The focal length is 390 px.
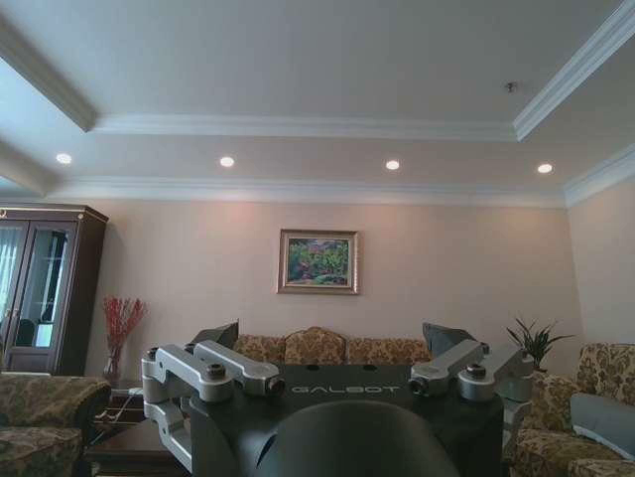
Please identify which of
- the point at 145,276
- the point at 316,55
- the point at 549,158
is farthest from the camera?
the point at 145,276

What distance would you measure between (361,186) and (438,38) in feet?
6.30

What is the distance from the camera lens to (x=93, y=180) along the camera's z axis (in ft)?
13.11

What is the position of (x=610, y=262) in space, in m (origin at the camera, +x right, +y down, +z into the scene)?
(2.606, 0.192, 3.355)

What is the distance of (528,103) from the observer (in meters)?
2.79

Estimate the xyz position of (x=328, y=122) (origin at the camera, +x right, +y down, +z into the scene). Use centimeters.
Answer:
(12.7, -93.2, 306.0)

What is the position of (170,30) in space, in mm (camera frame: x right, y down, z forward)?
(-804, -1186, 2166)

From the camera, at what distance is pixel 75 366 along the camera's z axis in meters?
3.43

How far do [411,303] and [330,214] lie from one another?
1.18 m

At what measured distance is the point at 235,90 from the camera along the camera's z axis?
2718mm

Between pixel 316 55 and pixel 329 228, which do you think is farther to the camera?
pixel 329 228

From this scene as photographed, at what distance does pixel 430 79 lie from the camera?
2541 millimetres

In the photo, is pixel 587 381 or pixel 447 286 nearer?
pixel 587 381

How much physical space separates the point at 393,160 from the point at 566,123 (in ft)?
4.33

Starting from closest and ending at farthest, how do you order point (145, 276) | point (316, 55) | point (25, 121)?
point (316, 55), point (25, 121), point (145, 276)

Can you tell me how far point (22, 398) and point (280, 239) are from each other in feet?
7.63

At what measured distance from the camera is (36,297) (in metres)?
3.38

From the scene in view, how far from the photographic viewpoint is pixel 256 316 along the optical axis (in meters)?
3.69

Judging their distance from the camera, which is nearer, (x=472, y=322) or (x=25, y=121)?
(x=25, y=121)

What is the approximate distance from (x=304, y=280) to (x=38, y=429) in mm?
2313

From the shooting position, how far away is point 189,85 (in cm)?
266.3

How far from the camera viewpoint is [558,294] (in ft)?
12.24

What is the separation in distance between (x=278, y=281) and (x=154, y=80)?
201.0 centimetres
